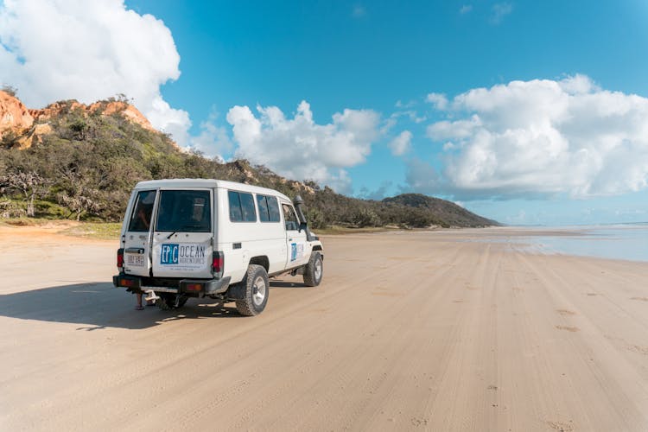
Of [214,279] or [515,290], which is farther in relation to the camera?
[515,290]

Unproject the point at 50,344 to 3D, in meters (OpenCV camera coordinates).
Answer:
(-3.95, 1.86, 5.18)

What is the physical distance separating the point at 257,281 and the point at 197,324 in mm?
1287

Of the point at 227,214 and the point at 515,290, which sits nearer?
the point at 227,214

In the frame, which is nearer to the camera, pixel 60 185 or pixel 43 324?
pixel 43 324

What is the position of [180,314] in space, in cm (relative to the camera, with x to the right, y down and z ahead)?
(-283, 193, 705)

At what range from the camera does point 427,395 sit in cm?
371

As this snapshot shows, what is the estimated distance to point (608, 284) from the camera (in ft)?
33.5

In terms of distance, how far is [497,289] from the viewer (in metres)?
9.55

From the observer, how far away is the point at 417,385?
393cm

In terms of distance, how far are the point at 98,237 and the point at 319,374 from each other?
24.9 meters

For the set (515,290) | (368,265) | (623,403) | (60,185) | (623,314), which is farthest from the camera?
(60,185)

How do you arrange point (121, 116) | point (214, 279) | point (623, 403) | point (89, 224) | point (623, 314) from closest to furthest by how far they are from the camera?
point (623, 403) → point (214, 279) → point (623, 314) → point (89, 224) → point (121, 116)

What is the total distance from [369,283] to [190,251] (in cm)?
590

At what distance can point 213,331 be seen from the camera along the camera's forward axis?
589 centimetres

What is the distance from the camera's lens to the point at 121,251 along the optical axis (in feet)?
20.2

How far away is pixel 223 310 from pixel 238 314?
53 centimetres

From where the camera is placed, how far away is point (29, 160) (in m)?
34.5

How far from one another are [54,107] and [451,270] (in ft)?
312

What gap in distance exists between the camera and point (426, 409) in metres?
3.42

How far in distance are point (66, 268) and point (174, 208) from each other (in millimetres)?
9129

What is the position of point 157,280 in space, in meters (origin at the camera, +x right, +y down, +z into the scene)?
(-2.78, 1.08, 5.99)

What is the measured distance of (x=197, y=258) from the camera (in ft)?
19.1
